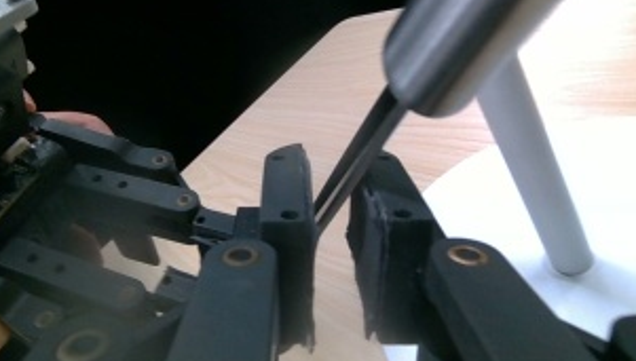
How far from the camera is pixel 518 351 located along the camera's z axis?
5.4 centimetres

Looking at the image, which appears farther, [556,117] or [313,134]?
[313,134]

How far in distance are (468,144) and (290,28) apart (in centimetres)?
125.2

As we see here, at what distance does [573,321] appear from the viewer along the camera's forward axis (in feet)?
0.702

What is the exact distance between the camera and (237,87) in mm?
1456

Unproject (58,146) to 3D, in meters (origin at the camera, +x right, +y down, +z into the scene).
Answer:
(-0.095, -0.012, 0.160)

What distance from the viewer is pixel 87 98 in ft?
3.787

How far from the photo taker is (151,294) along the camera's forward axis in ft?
0.429

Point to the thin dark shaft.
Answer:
(349, 165)

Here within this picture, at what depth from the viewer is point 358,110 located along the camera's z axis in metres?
0.486

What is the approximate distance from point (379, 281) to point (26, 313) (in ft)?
0.334

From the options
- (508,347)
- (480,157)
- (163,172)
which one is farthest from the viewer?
(480,157)

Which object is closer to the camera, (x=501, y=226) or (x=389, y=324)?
(x=389, y=324)

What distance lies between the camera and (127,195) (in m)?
0.156

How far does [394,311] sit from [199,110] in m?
1.362

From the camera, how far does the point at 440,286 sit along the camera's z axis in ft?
0.225

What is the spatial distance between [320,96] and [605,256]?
390mm

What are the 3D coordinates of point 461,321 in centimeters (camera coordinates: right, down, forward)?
(1.8, 1.8, 6.1)
